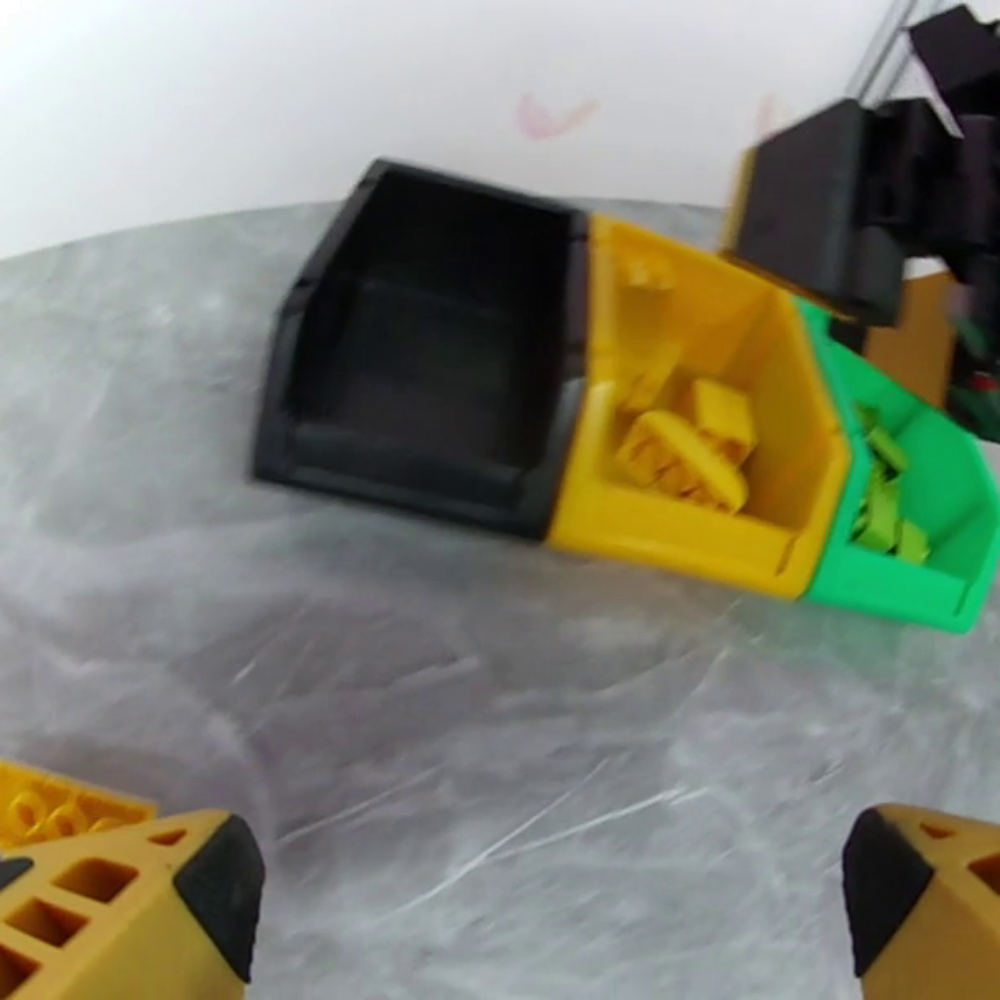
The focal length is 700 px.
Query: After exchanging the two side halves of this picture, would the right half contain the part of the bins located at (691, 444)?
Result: no
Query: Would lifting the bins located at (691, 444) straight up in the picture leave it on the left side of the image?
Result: no
